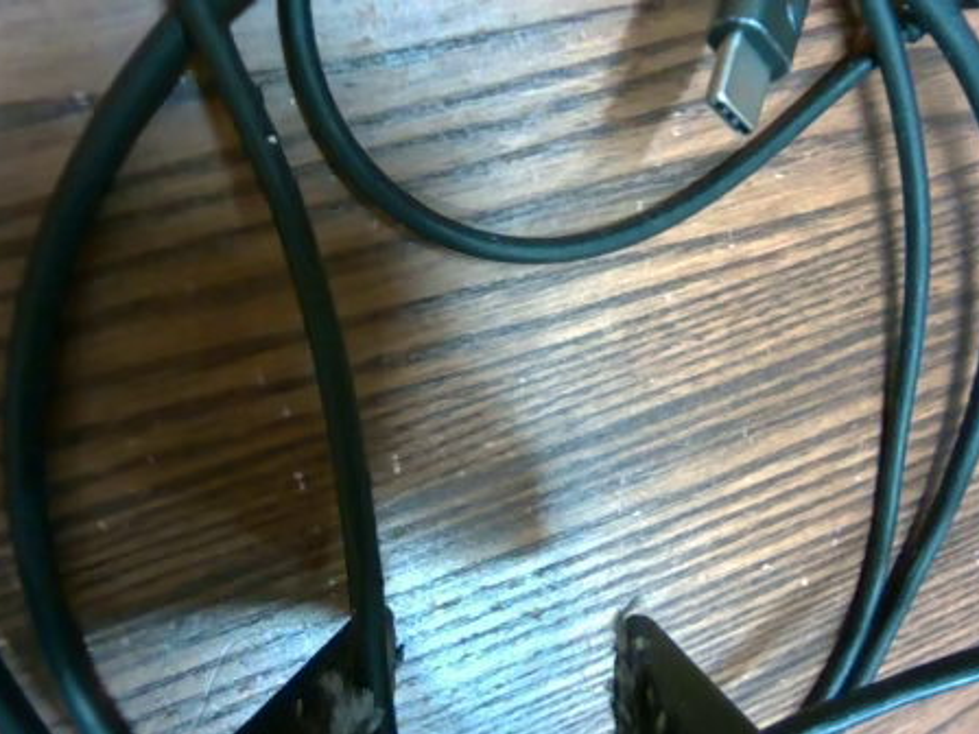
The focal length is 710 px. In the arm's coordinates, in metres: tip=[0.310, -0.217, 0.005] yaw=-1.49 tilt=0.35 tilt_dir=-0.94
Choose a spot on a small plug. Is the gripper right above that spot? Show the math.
Small plug: pixel (755, 31)
Where the gripper would land: (481, 590)
Offset right in the image ≈ 0.023 m
Offset up in the image ≈ 0.075 m
Image right, in the arm's axes = (cos(yaw), sin(yaw)) = (cos(-1.49), sin(-1.49)) = (0.081, -0.997)
Image up, in the arm's axes = (-sin(yaw), cos(yaw)) = (0.997, 0.081)
Move = offset right * image right + offset up * image up = 0.023 * (0.081, -0.997) + 0.075 * (0.997, 0.081) = (0.077, -0.017) m
Target = tip + move = (0.310, -0.217) + (0.077, -0.017) = (0.387, -0.234) m
Length of the move = sqrt(0.077^2 + (-0.017)^2) = 0.079 m
Lined up (within 0.02 m)? 0.079 >= 0.02, so no
